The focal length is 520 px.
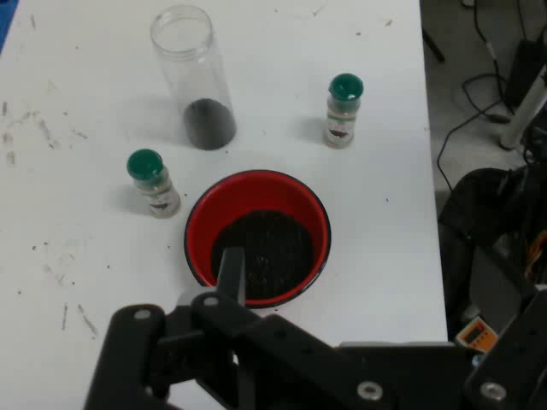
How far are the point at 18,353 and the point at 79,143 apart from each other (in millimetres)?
267

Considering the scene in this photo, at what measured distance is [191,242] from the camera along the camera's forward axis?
549mm

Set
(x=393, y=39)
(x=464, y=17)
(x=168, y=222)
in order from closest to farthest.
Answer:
(x=168, y=222)
(x=393, y=39)
(x=464, y=17)

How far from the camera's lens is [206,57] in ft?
1.683

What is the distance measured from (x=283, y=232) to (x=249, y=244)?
41 millimetres

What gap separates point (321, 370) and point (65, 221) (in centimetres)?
58.7

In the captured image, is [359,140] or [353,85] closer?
[353,85]

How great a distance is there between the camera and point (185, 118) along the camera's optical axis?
23.57 inches

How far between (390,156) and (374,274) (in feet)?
0.502

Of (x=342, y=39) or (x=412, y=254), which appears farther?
(x=342, y=39)

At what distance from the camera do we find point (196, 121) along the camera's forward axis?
0.597 m

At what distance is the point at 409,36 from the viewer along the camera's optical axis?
71.1 centimetres

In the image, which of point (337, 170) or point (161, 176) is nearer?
point (161, 176)

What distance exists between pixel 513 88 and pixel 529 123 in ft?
0.544

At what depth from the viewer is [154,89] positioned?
0.706 metres

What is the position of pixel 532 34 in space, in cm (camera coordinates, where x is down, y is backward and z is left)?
(-43.9, -134.6, -66.5)

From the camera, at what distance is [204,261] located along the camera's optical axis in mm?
564

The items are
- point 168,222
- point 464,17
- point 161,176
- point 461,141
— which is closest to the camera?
point 161,176

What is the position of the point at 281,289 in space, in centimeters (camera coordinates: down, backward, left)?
(8.9, -53.8, -0.8)

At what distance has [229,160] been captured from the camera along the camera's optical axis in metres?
0.651

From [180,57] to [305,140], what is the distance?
0.694 ft

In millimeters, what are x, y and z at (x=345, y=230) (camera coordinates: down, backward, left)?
(30, -601, -84)

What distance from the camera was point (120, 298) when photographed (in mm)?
581
